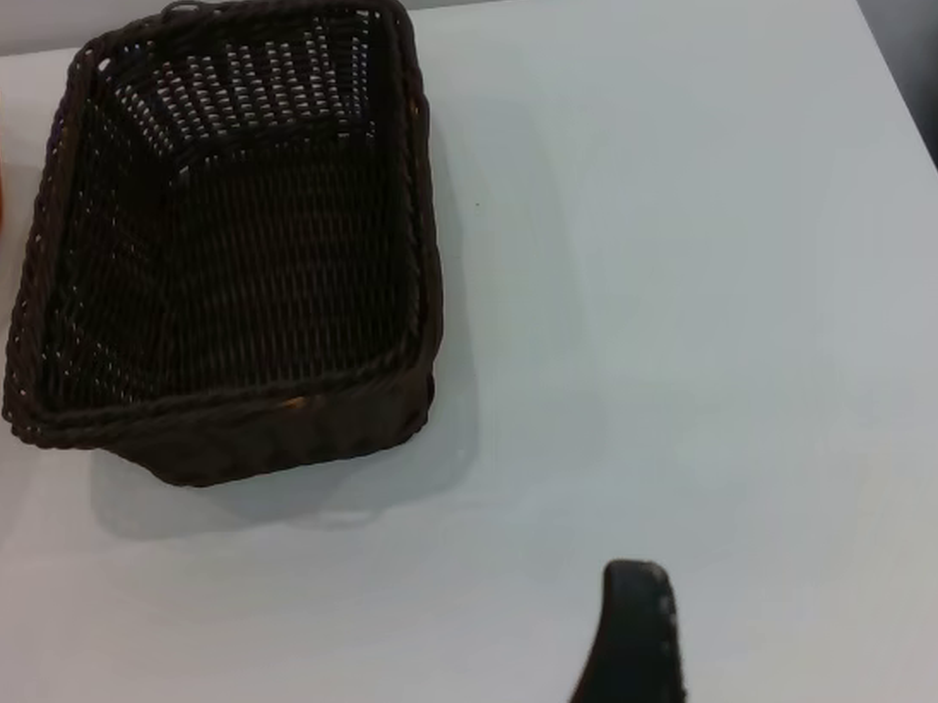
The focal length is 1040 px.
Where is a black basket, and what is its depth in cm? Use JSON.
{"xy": [231, 228], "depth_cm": 61.1}
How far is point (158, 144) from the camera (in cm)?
62.6
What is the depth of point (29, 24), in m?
0.720
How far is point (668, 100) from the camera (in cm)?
65.2
